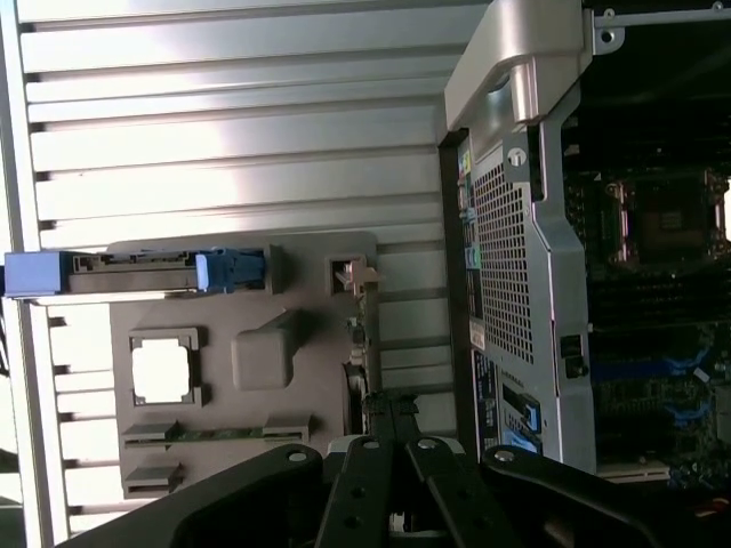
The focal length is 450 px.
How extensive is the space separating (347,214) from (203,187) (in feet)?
0.40

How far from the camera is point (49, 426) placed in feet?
1.22

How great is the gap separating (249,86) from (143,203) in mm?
130

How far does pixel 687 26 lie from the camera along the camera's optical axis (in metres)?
0.21

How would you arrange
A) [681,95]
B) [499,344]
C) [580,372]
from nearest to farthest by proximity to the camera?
[580,372] → [499,344] → [681,95]

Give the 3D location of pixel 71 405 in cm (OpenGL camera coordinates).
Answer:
(-24.5, -10.6, -37.2)

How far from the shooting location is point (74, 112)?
0.37 m

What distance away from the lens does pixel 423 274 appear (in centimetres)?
37.2

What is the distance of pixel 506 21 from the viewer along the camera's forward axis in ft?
0.67

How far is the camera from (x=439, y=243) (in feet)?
1.22

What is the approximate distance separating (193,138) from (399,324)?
0.748 feet

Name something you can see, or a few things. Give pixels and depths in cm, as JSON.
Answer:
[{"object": "gpu", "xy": [358, 341], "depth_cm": 30.1}, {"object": "computer case", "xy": [515, 228], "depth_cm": 24.2}, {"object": "holder tray", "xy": [307, 376], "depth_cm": 36.7}]

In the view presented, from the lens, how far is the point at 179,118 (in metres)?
0.37

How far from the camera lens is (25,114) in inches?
14.34

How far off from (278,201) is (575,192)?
0.24 meters

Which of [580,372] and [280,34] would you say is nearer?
[580,372]

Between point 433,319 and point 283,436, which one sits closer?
point 283,436

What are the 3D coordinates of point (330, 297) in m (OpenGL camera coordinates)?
(-0.027, -0.015, -0.366)
